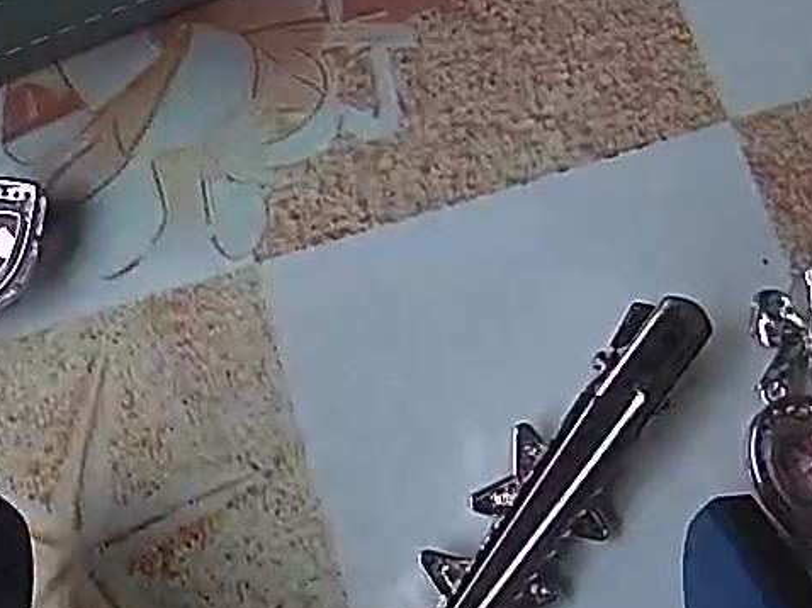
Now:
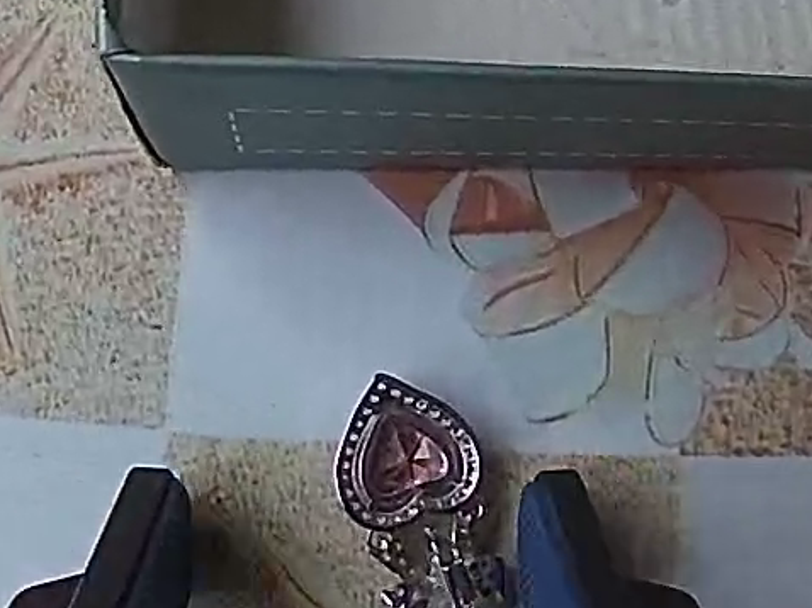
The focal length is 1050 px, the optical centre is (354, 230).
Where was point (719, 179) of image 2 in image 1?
[235, 1]
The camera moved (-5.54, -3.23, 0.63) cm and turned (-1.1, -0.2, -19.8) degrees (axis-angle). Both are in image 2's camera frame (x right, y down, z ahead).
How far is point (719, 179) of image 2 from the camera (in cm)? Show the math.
Same point in image 1: (235, 1)
Lens distortion: too large to triangulate
Estimated depth ≈ 14.1 cm
